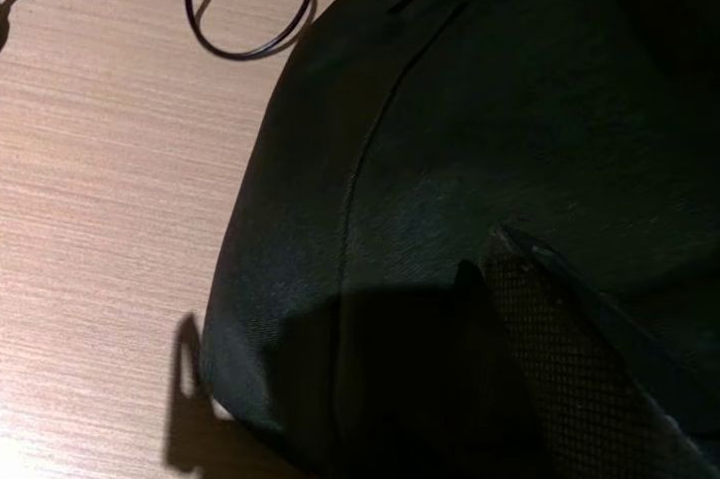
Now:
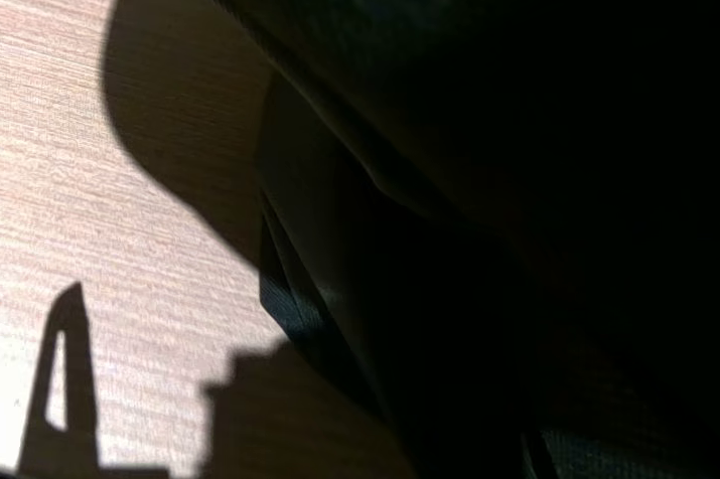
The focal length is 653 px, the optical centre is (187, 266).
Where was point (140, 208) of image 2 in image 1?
[116, 332]
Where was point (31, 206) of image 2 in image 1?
[49, 336]
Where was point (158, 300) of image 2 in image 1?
[128, 390]
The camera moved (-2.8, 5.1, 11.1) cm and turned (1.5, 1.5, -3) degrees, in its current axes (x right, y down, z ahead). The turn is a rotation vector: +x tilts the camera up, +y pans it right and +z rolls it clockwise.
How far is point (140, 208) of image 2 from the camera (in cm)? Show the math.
In image 1: (116, 332)
Lens distortion: small
Without the rotation = (116, 332) rotated by (-1.5, -1.5, 3) degrees = (95, 345)
Disparity in y = 345 - 208 = 137 px
Pixels from centre = 345 - 266 = 79 px
Depth = (focal length * move down - pixels from centre * move ahead) / disparity = (653 * 5.1 - 79 * 11.1) / 137 = (3330.3 - 876.9) / 137 = 2453.4 / 137 = 17.9 cm
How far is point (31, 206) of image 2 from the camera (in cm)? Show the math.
In image 1: (49, 336)
Lens distortion: small
Without the rotation = (49, 336) rotated by (-1.5, -1.5, 3) degrees = (27, 346)
Disparity in y = 346 - 206 = 140 px
Pixels from centre = 346 - 266 = 80 px
Depth = (focal length * move down - pixels from centre * move ahead) / disparity = (653 * 5.1 - 80 * 11.1) / 140 = (3330.3 - 888) / 140 = 2442.3 / 140 = 17.4 cm
